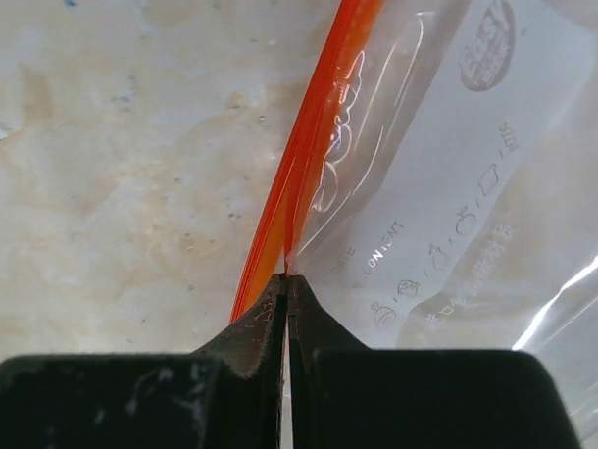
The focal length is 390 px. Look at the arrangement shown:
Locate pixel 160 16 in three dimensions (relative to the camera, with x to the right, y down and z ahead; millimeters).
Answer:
(-47, -71, 131)

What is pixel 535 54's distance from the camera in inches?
4.91

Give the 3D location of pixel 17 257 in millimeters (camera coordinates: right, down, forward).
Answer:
(-133, 15, 179)

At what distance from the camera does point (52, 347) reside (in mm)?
202

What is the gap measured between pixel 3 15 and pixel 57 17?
0.020 meters

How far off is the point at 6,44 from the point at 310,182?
0.122 meters

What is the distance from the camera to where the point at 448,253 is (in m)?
0.157

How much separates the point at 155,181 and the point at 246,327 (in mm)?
91

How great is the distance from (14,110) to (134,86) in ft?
0.171

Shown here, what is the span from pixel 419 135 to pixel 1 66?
157 mm

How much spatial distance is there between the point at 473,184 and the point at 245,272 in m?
0.099

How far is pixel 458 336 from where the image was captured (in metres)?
0.173

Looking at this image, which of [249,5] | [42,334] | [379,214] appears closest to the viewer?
[249,5]

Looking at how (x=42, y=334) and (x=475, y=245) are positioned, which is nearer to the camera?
(x=475, y=245)

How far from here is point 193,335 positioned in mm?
188

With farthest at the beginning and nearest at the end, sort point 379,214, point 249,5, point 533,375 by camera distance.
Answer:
1. point 379,214
2. point 249,5
3. point 533,375

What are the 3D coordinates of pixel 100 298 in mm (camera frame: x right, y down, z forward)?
(-96, 36, 185)

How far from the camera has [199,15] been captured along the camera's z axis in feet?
0.425

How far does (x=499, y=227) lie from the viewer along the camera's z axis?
0.493 feet

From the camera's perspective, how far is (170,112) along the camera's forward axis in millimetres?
144

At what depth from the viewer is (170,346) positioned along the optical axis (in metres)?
0.193

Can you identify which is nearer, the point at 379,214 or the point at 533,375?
the point at 533,375
